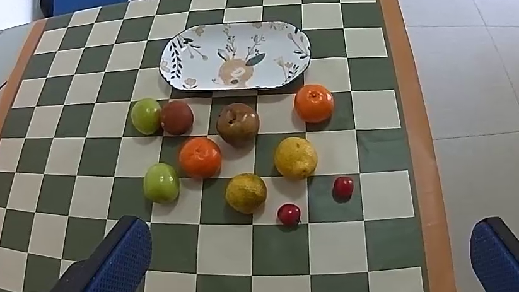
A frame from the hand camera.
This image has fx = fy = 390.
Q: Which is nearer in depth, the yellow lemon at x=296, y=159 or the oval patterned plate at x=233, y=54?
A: the yellow lemon
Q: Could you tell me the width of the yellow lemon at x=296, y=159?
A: 6.1 centimetres
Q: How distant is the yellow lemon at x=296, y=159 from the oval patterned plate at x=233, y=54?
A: 26.6 centimetres
